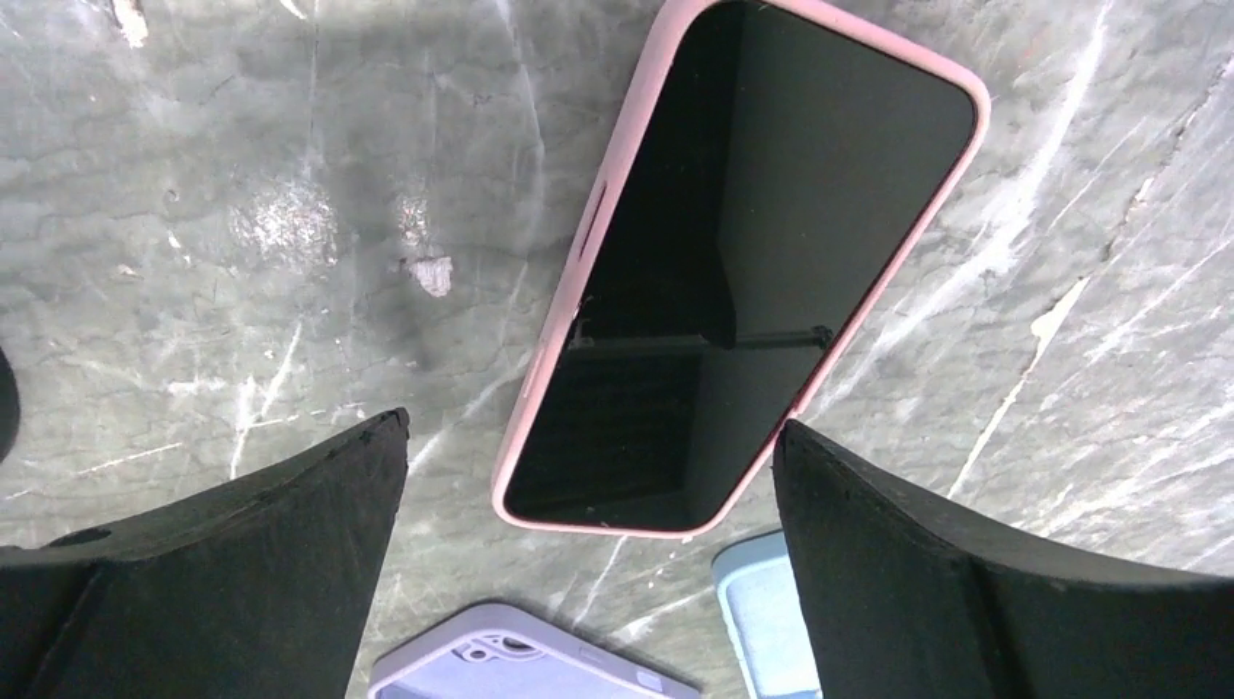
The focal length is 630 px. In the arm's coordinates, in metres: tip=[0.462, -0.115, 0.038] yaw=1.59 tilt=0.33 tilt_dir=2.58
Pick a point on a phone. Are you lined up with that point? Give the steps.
Phone: at (799, 131)
Where the gripper would land: (582, 392)
Offset right in the image ≈ 0.045 m
Offset up in the image ≈ 0.065 m
Image right, in the arm's axes = (cos(yaw), sin(yaw)) = (cos(1.59), sin(1.59)) = (-0.019, 1.000)
Image up, in the arm's axes = (-sin(yaw), cos(yaw)) = (-1.000, -0.019)
Move = offset right × image right + offset up × image up = 0.045 × (-0.019, 1.000) + 0.065 × (-1.000, -0.019) = (-0.066, 0.044) m
New position = tip + move = (0.462, -0.115) + (-0.066, 0.044) = (0.396, -0.071) m
Distance to move = √((-0.066)² + 0.044²) = 0.079 m
Lined up (within 0.02 m)? 0.079 ≥ 0.02, so no
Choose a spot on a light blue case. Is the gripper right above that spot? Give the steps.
Light blue case: at (751, 568)
Where the gripper would land: (582, 392)
Offset right in the image ≈ 0.061 m
Offset up in the image ≈ -0.095 m
Image right, in the arm's axes = (cos(yaw), sin(yaw)) = (cos(1.59), sin(1.59)) = (-0.019, 1.000)
Image up, in the arm's axes = (-sin(yaw), cos(yaw)) = (-1.000, -0.019)
Move = offset right × image right + offset up × image up = 0.061 × (-0.019, 1.000) + (-0.095) × (-1.000, -0.019) = (0.094, 0.063) m
New position = tip + move = (0.462, -0.115) + (0.094, 0.063) = (0.556, -0.052) m
Distance to move = √(0.094² + 0.063²) = 0.113 m
Lined up (within 0.02 m)? 0.113 ≥ 0.02, so no
